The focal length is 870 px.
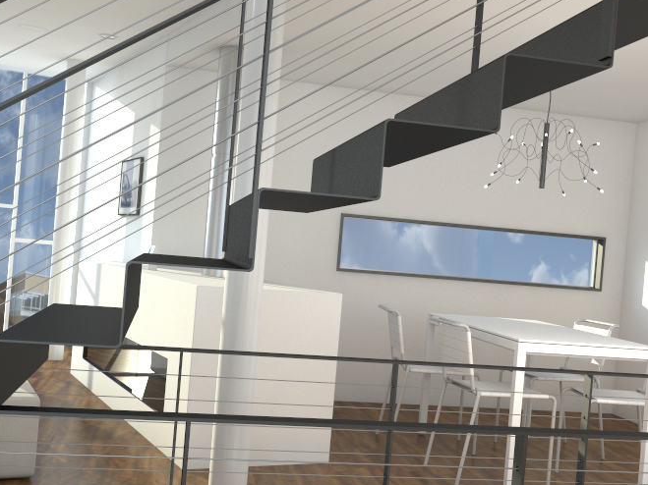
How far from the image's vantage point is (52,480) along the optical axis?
365cm

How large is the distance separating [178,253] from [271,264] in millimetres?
638

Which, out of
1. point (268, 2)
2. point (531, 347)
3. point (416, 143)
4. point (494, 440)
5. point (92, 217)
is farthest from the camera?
point (92, 217)

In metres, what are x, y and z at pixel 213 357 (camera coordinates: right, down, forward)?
(-0.51, 0.53, 4.03)

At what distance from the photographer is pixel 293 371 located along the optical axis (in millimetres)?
4205

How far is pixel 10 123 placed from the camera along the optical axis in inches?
308

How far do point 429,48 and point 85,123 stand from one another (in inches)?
168

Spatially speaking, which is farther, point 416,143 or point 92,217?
point 92,217

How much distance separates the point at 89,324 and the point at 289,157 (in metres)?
4.08

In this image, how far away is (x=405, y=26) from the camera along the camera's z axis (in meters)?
4.35

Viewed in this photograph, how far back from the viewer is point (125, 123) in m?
6.82

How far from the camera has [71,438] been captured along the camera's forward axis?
14.5 ft

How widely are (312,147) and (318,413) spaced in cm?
235

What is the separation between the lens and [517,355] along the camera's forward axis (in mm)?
3818

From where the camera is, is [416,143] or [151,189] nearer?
[416,143]

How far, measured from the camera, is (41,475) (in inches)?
146

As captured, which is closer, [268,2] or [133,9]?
[268,2]

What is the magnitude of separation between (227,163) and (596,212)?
2927mm

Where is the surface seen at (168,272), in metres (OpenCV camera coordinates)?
(-0.92, 0.18, 5.22)

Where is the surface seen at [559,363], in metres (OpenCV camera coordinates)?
(1.75, 0.90, 6.41)

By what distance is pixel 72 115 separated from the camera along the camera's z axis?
702 centimetres

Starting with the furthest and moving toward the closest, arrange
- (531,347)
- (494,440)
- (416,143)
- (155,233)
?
(155,233) > (494,440) > (531,347) > (416,143)

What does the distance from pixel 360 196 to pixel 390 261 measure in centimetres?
452
